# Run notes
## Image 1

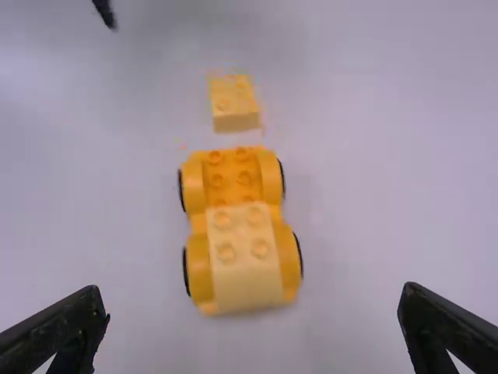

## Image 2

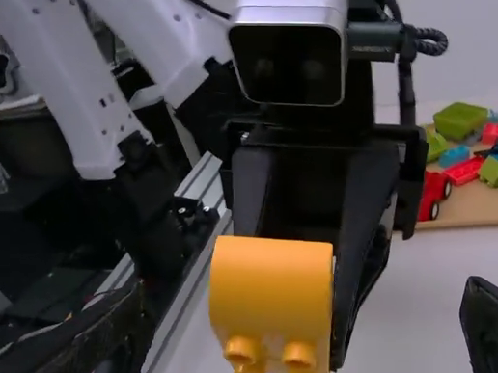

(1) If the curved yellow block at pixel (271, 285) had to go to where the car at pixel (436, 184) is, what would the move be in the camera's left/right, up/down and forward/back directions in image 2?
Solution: 18.2 centimeters to the right, 0.2 centimeters up, 40.1 centimeters forward
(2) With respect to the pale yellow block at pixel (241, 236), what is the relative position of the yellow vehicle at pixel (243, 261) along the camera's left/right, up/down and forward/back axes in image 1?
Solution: 0.1 centimeters to the right, 1.1 centimeters down, 0.6 centimeters back
